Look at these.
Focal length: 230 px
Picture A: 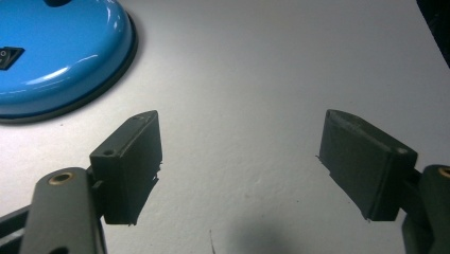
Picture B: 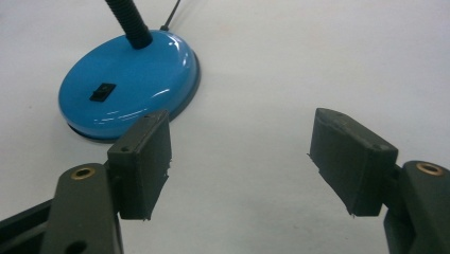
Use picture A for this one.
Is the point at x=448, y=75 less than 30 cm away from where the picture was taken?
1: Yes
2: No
1
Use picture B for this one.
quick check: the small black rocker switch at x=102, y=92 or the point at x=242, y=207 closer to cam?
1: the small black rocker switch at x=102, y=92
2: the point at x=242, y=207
2
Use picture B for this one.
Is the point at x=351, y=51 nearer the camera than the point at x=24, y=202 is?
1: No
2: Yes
1
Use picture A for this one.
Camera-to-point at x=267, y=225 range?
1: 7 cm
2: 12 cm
2
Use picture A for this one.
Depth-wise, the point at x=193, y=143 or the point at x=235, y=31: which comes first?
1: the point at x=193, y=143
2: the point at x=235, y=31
1
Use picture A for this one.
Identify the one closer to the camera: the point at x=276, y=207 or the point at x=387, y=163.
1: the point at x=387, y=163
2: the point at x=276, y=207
1
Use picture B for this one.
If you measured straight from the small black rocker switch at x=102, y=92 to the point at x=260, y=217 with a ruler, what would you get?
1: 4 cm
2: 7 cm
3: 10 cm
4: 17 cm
4
